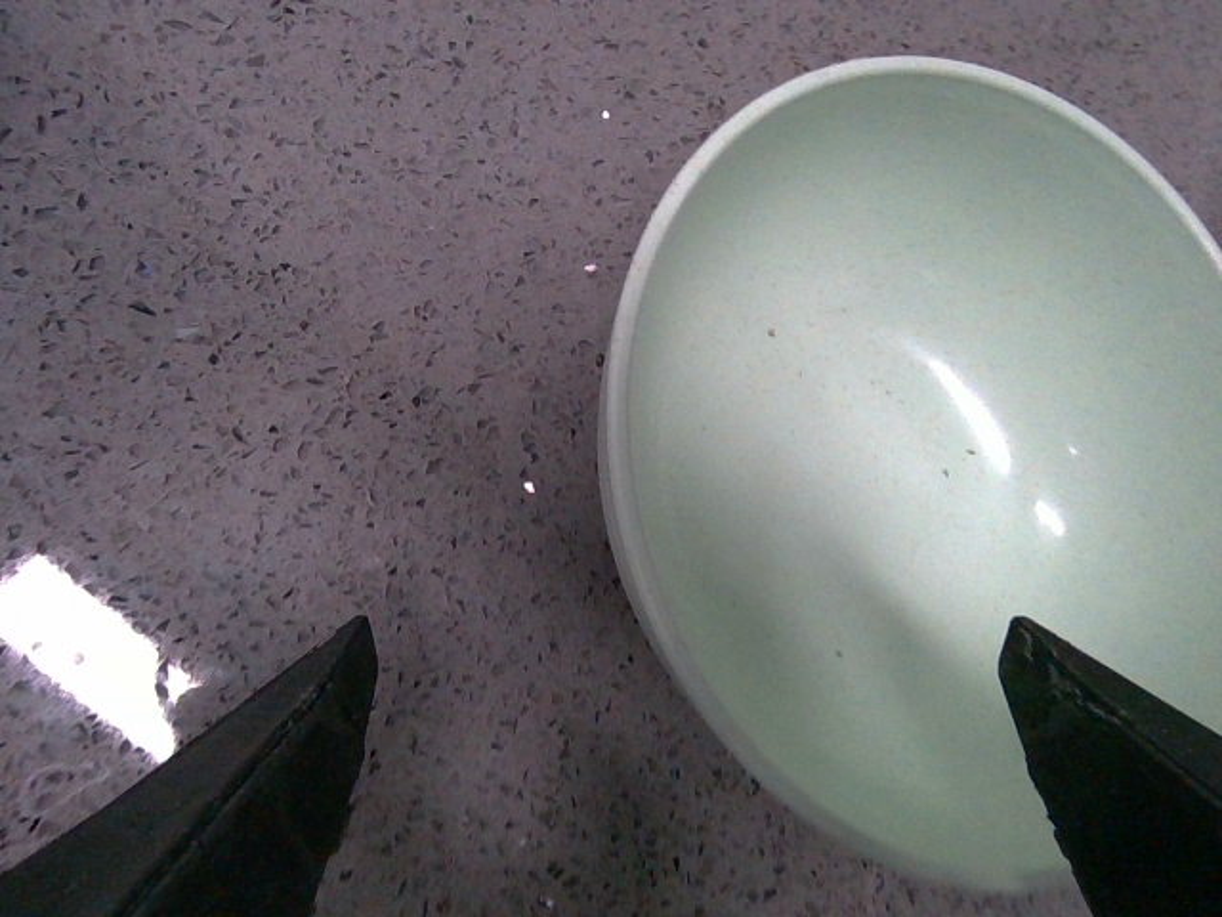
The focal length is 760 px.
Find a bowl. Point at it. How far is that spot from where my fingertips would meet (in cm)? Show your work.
Where the fingertips would meet: pixel (671, 639), depth ≈ 10.0 cm
Bowl: pixel (913, 377), depth ≈ 17.2 cm
Ahead = object depth - fingertip depth = 17.2 - 10.0 = 7.2 cm
Right of the fingertips ≈ 6.1 cm
Down from the fingertips ≈ -4.3 cm
Distance = √(ahead² + right² + down²) = √(7.2² + 6.1² + (-4.3)²) = 10.4 cm
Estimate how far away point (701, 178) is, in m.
0.109
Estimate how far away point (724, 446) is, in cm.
15.8
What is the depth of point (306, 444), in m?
0.141
